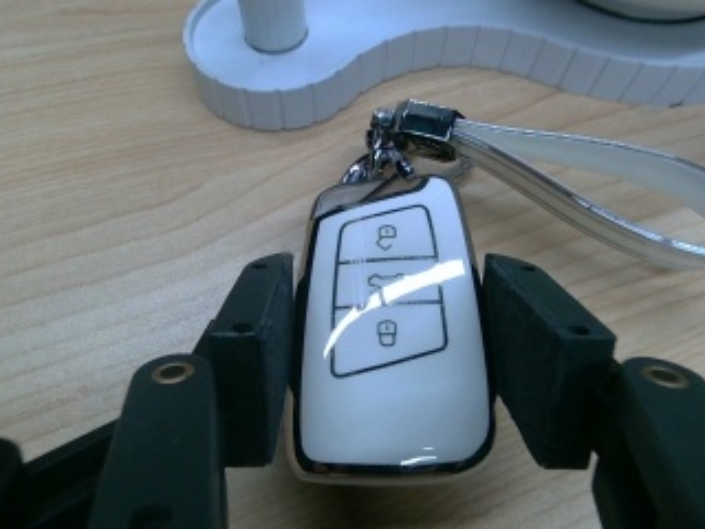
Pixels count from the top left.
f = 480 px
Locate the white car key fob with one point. (393, 331)
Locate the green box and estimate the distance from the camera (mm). I don't see the green box anywhere in the frame.
